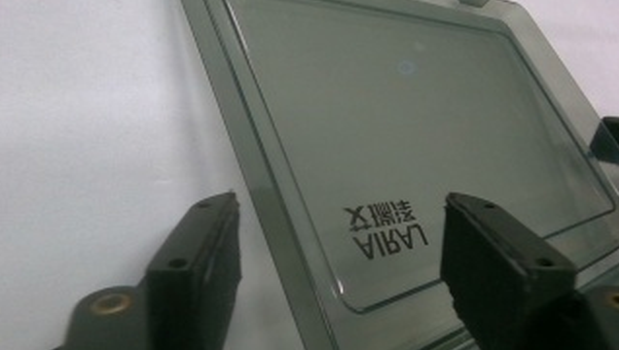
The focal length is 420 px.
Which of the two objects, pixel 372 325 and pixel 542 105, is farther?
pixel 542 105

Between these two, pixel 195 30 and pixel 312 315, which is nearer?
pixel 312 315

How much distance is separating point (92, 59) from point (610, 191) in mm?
251

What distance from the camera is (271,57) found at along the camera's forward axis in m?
0.139

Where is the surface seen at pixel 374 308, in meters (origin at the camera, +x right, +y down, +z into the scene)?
(0.019, 0.040, 0.124)

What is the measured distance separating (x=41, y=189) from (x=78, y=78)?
0.097 ft

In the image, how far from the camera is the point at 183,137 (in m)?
0.113

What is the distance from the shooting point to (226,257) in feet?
0.260

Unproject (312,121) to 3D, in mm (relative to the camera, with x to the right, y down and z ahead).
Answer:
(1, -17, 139)

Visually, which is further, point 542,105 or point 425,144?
point 542,105

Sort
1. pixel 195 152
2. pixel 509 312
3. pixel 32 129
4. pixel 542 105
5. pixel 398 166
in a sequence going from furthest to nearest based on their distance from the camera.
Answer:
pixel 542 105, pixel 398 166, pixel 195 152, pixel 32 129, pixel 509 312

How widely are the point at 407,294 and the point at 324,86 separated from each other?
75 millimetres

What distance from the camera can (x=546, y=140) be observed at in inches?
8.75

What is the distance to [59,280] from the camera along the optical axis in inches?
3.36

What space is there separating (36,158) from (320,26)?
0.345ft

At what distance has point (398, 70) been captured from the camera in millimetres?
174

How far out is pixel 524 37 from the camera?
256 millimetres

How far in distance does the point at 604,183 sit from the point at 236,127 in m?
0.211

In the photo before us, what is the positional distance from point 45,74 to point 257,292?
2.89 inches

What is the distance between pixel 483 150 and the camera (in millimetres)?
187

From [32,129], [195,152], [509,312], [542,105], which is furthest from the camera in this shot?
[542,105]

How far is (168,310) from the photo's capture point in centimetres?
6.0

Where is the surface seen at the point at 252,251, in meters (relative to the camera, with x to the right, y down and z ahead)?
(-0.015, 0.020, 0.110)
